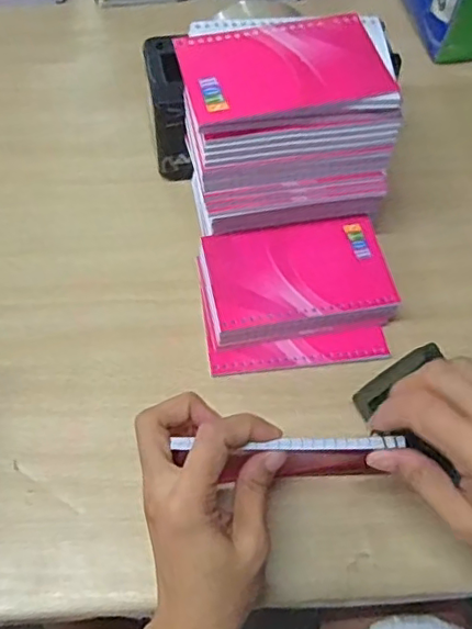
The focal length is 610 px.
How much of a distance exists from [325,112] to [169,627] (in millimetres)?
308

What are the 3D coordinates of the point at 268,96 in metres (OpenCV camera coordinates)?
(0.020, -0.136, 0.378)

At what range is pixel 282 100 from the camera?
1.237 ft

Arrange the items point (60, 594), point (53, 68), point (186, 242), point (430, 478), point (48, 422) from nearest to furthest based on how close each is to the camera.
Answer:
point (430, 478) → point (60, 594) → point (48, 422) → point (186, 242) → point (53, 68)

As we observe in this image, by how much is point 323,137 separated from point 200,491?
233 mm

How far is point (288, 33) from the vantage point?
407 mm

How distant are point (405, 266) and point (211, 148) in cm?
19.9

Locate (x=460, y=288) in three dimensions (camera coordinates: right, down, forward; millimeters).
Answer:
(175, -21, 492)

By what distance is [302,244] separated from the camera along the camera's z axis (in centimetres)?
46.5

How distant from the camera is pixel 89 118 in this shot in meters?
0.56

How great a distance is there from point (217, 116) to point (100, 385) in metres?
0.21

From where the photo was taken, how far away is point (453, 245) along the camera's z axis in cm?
51.2

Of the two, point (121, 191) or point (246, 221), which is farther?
point (121, 191)

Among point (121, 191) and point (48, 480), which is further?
point (121, 191)

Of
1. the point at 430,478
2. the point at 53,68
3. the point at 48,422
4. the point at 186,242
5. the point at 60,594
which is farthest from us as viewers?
the point at 53,68

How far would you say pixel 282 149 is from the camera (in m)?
0.40

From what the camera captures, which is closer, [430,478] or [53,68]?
[430,478]

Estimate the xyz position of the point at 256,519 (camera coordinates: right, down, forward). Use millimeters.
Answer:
(11, 111, 340)

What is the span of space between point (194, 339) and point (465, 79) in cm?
38.3

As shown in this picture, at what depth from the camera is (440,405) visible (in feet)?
1.04

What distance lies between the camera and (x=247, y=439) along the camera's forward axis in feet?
1.10

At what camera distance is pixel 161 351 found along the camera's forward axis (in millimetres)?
455

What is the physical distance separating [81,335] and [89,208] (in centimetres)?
12.3
